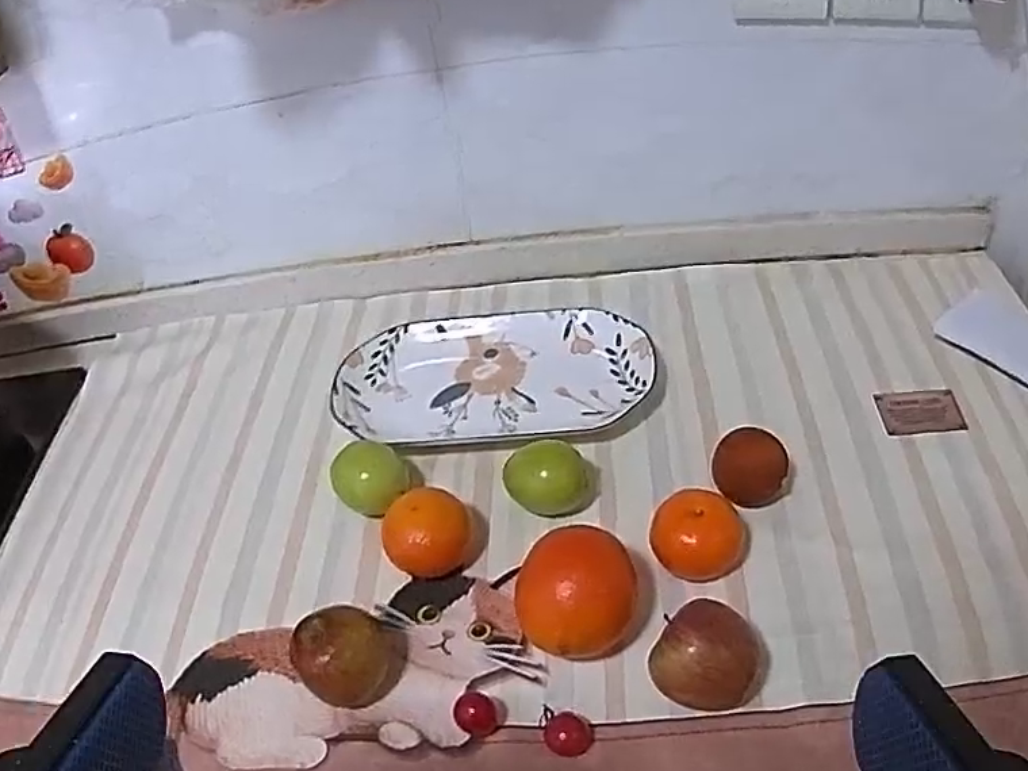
Where in 3D space is the white power bank, relative to the camera? Use the camera axes x right, y up, z backward and give the answer in cm.
Answer: (46.9, 6.8, -66.2)
Taking the camera as the origin, where is the biggest? Express it as x, y, z in cm along x right, y up, z backward.
Answer: (4.1, -10.3, -50.1)
